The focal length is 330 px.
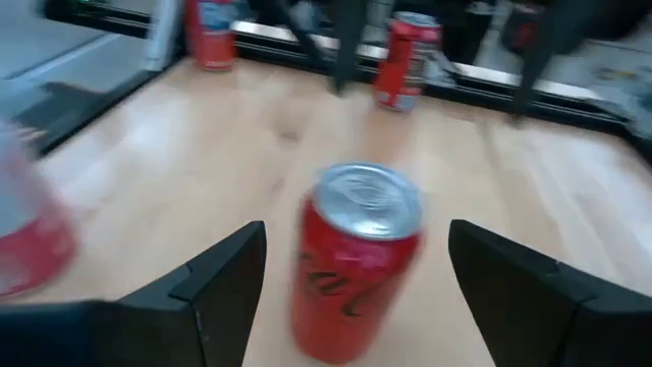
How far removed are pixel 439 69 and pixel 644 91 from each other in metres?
3.79

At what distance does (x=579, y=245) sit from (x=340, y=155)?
0.26 meters

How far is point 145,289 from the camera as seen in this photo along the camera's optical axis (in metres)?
0.06

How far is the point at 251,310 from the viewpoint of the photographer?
0.09 metres

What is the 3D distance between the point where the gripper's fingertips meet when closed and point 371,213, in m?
0.04

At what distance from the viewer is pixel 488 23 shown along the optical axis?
2.23m

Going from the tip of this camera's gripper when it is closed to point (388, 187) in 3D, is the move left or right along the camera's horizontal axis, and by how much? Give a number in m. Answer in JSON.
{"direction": "right", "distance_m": 0.020}

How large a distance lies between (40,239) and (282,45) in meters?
0.46

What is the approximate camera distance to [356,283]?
14.6 cm

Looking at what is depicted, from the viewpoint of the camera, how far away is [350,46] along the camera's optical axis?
15.7 centimetres

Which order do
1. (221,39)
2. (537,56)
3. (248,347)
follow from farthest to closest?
(221,39) > (248,347) > (537,56)

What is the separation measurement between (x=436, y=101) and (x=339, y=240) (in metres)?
0.45

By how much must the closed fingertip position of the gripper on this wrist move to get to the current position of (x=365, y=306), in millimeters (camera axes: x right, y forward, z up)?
(9, 49, -41)

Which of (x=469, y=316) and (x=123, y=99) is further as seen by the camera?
(x=123, y=99)

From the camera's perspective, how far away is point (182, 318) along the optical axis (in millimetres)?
56

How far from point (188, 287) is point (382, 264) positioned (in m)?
0.09

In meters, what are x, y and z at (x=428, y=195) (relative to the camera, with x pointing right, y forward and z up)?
(0.111, 0.349, -0.012)

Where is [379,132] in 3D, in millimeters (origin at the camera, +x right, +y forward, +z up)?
(73, 431, 67)

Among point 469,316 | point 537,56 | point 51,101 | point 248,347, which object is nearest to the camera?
point 537,56

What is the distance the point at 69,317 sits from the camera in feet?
0.12

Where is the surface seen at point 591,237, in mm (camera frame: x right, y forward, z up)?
(272, 331, -54)

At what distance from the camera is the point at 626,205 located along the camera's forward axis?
1.250 feet

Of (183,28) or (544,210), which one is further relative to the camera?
(183,28)

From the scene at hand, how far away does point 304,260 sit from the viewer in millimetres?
159

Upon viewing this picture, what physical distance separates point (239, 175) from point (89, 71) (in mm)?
303

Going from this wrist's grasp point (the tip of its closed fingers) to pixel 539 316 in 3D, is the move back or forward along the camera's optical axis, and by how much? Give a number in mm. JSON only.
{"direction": "back", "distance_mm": 41}

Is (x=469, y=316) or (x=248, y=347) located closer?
(x=248, y=347)
